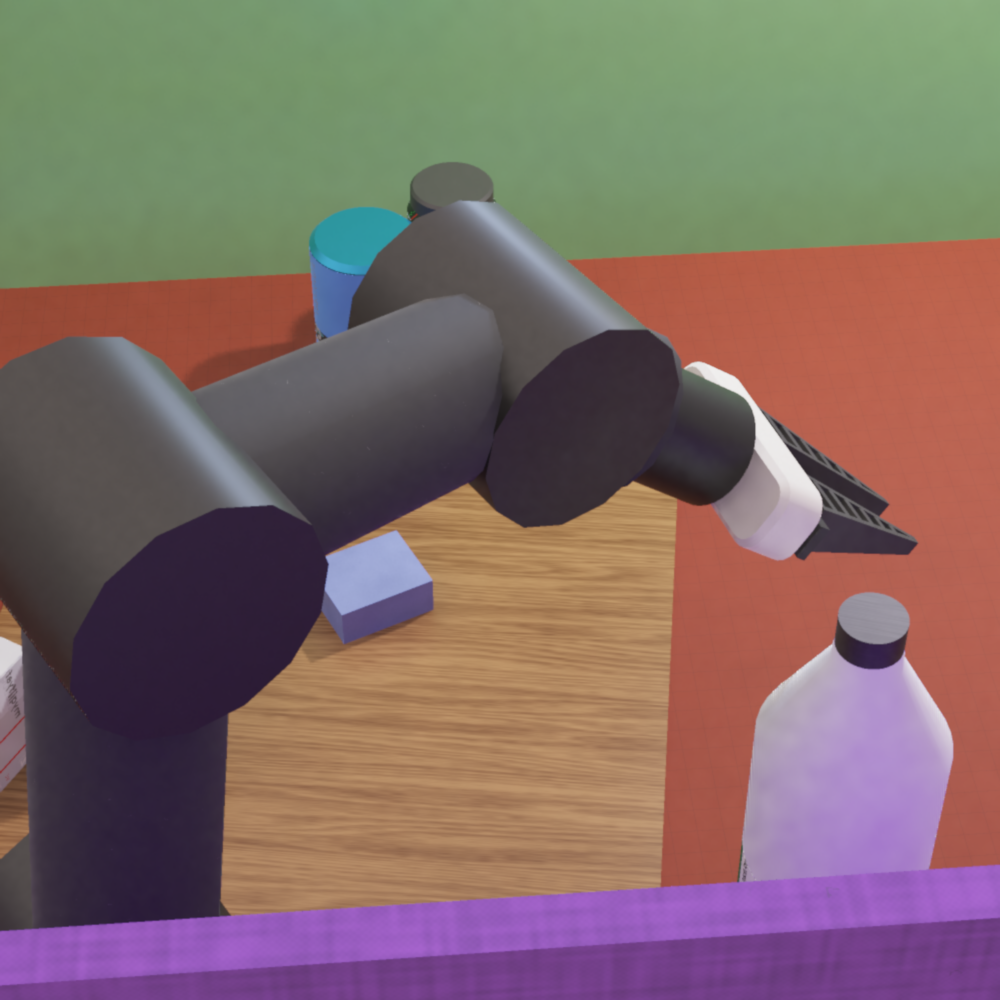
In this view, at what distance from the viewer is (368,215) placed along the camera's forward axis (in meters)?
1.463

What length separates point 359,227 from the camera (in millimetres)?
1453

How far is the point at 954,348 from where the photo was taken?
5.023ft

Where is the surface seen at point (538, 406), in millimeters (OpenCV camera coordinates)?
(16, -39, 915)

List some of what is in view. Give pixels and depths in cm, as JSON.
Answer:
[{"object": "block", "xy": [375, 587], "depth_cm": 132.5}]

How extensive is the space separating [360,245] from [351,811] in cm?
40.4

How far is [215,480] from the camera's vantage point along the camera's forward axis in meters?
0.754

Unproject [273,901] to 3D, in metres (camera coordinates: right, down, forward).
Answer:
(-0.124, 0.220, 1.187)

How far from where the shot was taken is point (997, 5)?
5.432ft

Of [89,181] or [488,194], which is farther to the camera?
[89,181]

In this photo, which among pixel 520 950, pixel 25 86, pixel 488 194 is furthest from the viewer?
pixel 25 86

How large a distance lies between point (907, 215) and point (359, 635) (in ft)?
2.296

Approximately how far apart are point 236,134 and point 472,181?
0.278 m

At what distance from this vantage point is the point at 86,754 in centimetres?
82.1

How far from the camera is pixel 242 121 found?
5.492 feet

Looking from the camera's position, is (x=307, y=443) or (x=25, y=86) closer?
(x=307, y=443)

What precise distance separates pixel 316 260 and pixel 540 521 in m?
0.521

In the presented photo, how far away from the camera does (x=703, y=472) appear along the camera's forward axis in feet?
3.342
